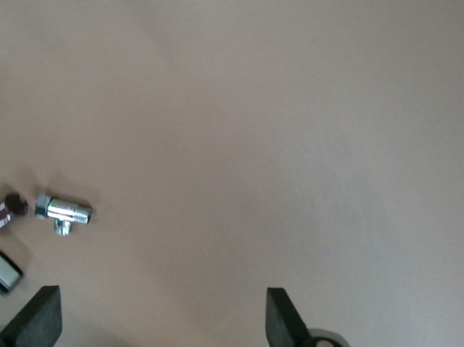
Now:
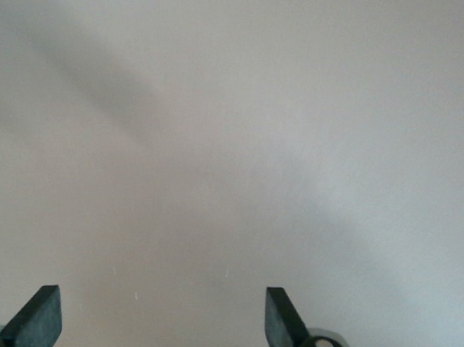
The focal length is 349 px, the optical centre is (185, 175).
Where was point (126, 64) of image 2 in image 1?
[237, 218]
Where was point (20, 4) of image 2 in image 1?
[172, 163]
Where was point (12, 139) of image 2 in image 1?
[135, 242]
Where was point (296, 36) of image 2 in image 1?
[372, 231]
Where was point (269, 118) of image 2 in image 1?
[331, 277]
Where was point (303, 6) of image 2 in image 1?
[384, 214]
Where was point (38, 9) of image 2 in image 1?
[184, 169]
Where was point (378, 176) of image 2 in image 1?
[401, 332]
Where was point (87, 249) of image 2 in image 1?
[165, 321]
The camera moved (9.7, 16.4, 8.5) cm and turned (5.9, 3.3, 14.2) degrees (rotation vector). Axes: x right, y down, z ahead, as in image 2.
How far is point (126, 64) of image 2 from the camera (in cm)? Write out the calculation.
Same point in image 1: (237, 218)
Lens distortion: small
Corrected for the turn = (237, 218) rotated by (-5.9, -3.3, -14.2) degrees = (231, 242)
Disparity in y = 242 - 64 = 178 px
Pixels from centre = 242 - 175 = 67 px
Depth = (focal length × move down - pixels from centre × move ahead) / disparity = (349 × 16.4 - 67 × 8.5) / 178 = (5723.6 - 569.5) / 178 = 5154.1 / 178 = 29.0 cm
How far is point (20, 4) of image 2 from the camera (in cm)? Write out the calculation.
Same point in image 1: (172, 163)
Lens distortion: small
Corrected for the turn = (172, 163) rotated by (-5.9, -3.3, -14.2) degrees = (154, 205)
Disparity in y = 205 - 4 = 201 px
Pixels from centre = 205 - 175 = 30 px
Depth = (focal length × move down - pixels from centre × move ahead) / disparity = (349 × 16.4 - 30 × 8.5) / 201 = (5723.6 - 255) / 201 = 5468.6 / 201 = 27.2 cm
